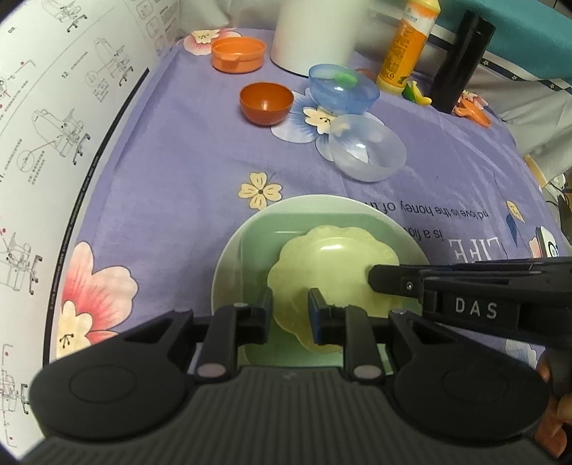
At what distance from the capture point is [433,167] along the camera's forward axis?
33.3 cm

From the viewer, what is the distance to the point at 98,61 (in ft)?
0.729

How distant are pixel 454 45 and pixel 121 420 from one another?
59.5 cm

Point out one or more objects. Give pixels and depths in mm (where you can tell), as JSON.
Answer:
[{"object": "orange dish", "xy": [238, 54]}, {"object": "pale round plate", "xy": [229, 258], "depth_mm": 196}, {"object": "clear bowl", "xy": [368, 148]}, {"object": "yellow flower-shaped plate", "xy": [333, 265], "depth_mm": 174}, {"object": "blue bowl", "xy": [342, 88]}, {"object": "large instruction sheet", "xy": [54, 125]}]

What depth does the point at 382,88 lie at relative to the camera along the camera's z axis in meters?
0.416

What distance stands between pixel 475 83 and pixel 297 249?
2.154 feet

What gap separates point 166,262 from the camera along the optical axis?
207 mm

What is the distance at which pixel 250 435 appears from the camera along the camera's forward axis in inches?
1.55

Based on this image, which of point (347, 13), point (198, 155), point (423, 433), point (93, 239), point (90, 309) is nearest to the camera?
point (423, 433)

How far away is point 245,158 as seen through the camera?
10.79 inches

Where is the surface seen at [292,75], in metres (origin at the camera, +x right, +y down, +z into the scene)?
(0.006, -0.256, 0.391)

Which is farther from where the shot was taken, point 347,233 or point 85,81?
point 85,81

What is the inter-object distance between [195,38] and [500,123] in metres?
0.779

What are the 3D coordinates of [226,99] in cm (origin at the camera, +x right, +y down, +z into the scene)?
(-8.6, -17.8, 32.6)

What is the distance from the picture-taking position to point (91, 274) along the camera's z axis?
18.8 cm

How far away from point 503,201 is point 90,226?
566 mm

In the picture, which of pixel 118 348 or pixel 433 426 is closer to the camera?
pixel 433 426

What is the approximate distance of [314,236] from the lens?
18.2 cm
